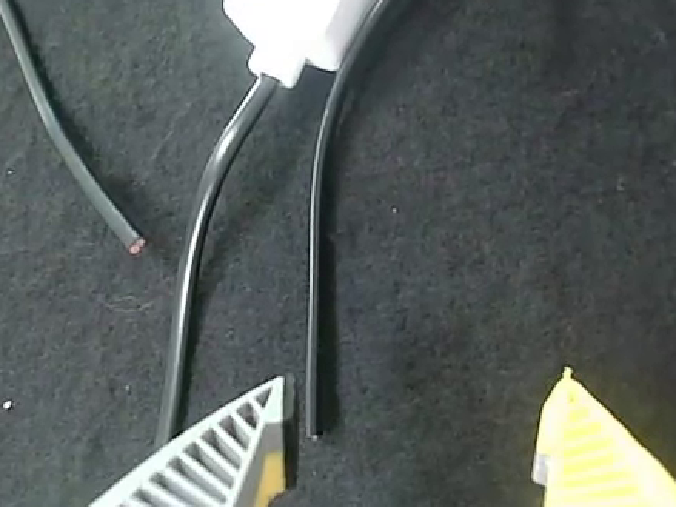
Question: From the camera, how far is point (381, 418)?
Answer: 14.3 centimetres

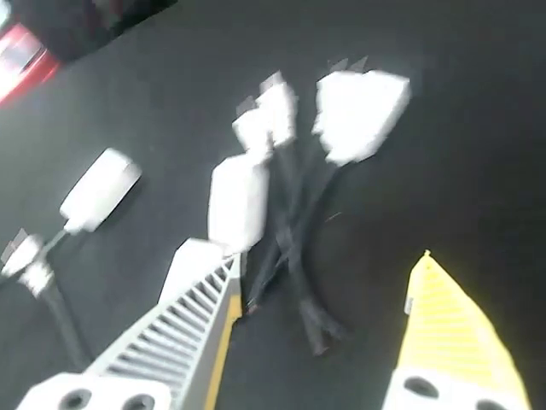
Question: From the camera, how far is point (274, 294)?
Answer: 22.7 centimetres

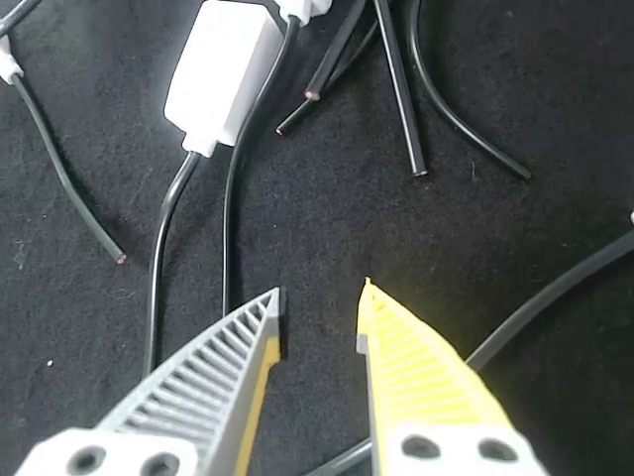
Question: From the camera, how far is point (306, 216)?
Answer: 15.9 centimetres

